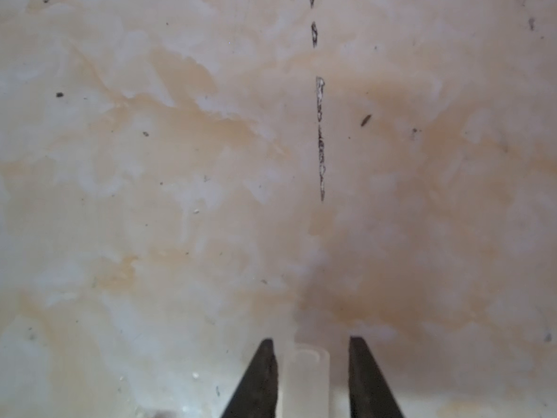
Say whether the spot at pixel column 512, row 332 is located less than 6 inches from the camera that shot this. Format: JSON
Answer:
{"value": true}
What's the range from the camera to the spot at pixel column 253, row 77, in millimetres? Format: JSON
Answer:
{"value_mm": 117}
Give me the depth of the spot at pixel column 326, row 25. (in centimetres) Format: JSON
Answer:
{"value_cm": 11.2}
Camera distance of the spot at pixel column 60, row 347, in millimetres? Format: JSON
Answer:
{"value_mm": 130}
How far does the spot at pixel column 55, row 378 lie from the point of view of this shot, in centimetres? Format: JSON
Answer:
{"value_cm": 13.0}
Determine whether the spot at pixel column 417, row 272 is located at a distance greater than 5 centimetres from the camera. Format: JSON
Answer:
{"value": true}
